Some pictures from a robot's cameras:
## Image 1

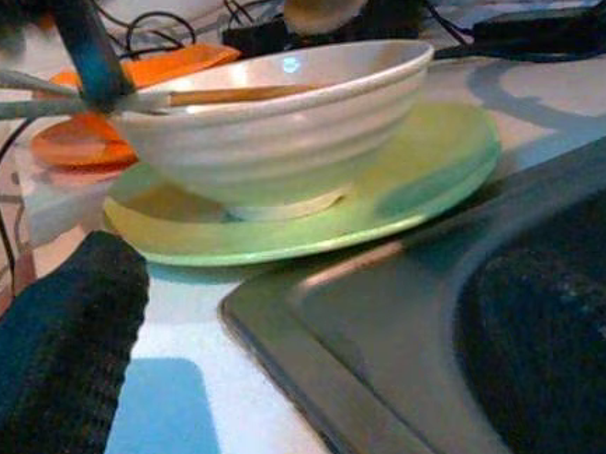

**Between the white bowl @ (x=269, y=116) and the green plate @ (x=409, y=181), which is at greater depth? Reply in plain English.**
Checking the white bowl @ (x=269, y=116) against the green plate @ (x=409, y=181), the farther from the camera turns out to be the green plate.

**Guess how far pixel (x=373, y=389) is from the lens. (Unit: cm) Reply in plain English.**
The distance from the camera to pixel (x=373, y=389) is 17.1 cm.

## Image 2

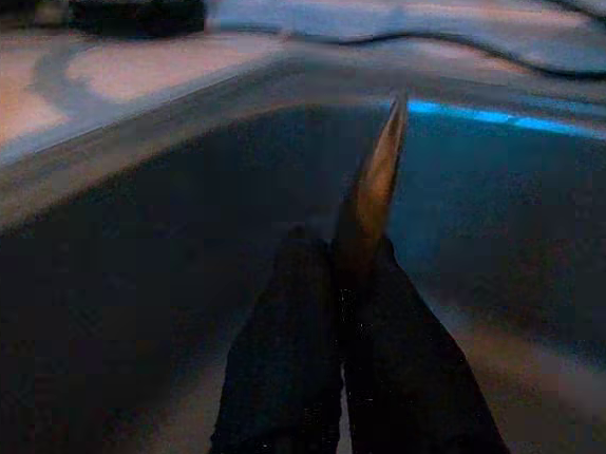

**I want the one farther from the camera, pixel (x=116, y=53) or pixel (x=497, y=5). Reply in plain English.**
Of the two, pixel (x=116, y=53) and pixel (x=497, y=5), the farther is pixel (x=116, y=53).

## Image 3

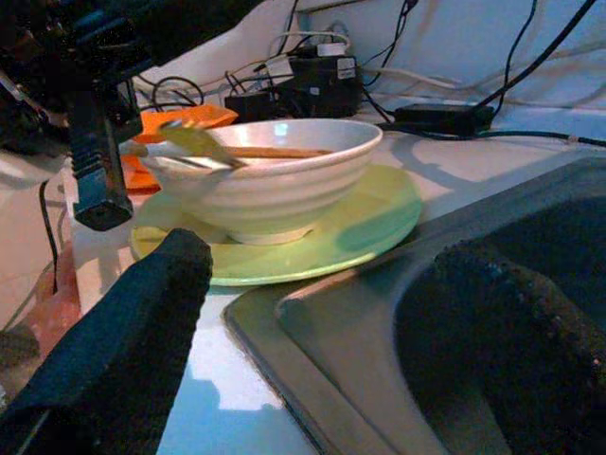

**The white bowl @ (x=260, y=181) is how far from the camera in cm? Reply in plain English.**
The distance from the camera to the white bowl @ (x=260, y=181) is 19.2 cm.

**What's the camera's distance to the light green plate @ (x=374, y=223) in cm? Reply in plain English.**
From the lens, the light green plate @ (x=374, y=223) is about 26.3 cm away.

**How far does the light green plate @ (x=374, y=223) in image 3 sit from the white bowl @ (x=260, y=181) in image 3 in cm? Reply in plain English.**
In the real scene, the white bowl @ (x=260, y=181) in image 3 and the light green plate @ (x=374, y=223) in image 3 are separated by 10.3 cm, point to point.

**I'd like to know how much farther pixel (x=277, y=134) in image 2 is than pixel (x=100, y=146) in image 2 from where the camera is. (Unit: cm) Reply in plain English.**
With pixel (x=100, y=146) in image 2 set to zero depth, pixel (x=277, y=134) in image 2 sits at 5.7 cm.

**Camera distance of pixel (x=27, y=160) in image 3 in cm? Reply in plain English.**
Seen from the camera, pixel (x=27, y=160) in image 3 lies at a depth of 16.4 cm.

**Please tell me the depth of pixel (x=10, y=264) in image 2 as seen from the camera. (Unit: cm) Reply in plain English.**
Pixel (x=10, y=264) in image 2 lies at roughly 16.2 cm from the camera.

